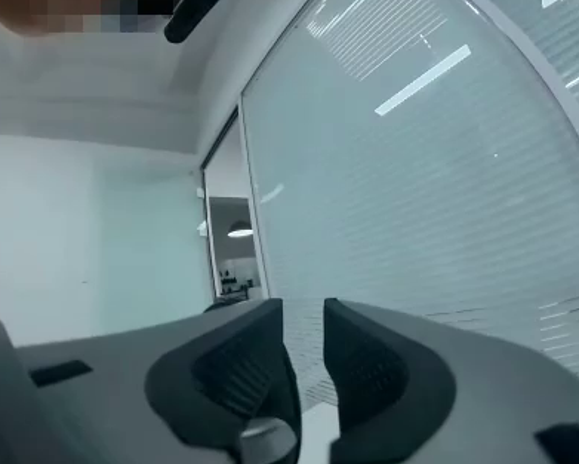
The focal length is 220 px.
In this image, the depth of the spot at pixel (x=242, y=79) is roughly 4 feet.
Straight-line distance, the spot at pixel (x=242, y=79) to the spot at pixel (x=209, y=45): 4 feet.
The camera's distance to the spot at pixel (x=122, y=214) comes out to 5 feet.
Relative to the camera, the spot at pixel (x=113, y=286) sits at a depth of 4 feet.
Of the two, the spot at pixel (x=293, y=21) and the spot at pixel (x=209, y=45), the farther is the spot at pixel (x=209, y=45).
